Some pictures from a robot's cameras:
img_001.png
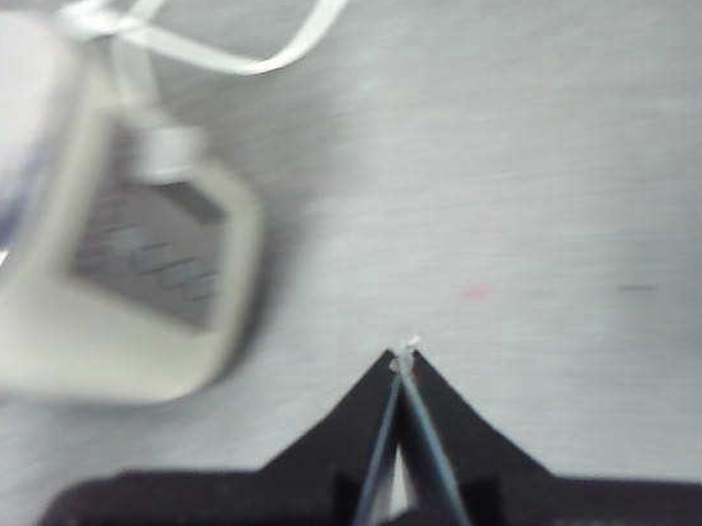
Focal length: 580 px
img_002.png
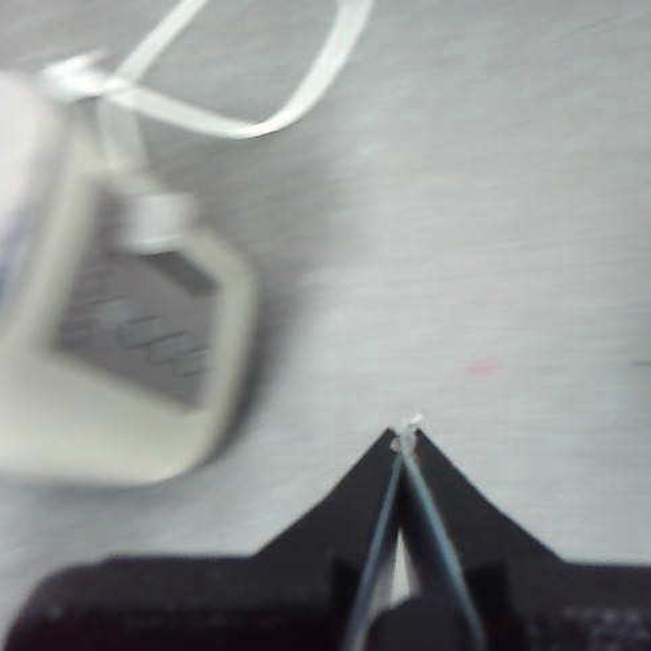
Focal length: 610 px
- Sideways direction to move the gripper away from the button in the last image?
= right
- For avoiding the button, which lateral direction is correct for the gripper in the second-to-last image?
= right
